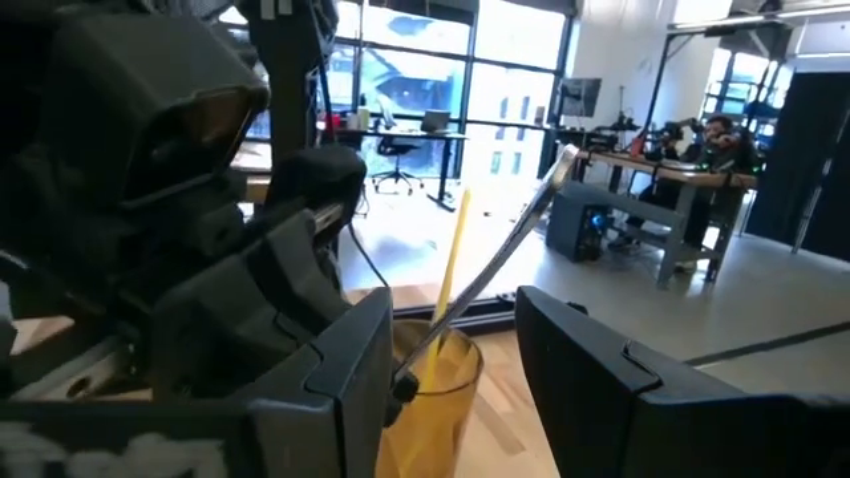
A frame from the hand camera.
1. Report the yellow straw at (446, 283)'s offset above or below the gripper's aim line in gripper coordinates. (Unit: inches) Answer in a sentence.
Move the gripper 3.6 in down.
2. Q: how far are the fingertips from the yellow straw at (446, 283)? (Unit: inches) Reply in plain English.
Distance from the fingertips to the yellow straw at (446, 283): 8.6 in.
